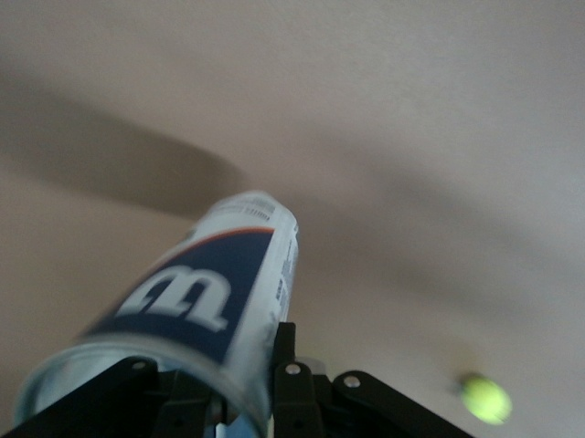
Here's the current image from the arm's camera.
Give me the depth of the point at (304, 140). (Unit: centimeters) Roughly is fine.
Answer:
35 cm
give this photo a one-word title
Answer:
gripper
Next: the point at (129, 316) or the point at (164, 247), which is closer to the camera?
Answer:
the point at (129, 316)
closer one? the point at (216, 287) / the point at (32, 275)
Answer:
the point at (216, 287)
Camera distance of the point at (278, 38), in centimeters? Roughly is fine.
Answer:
30 cm
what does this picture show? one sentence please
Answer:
a black gripper is at a white and navy cylindrical container with a big white letter m on it, with a yellow-green ball off to the side on a plain pale surface.
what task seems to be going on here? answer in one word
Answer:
grasping
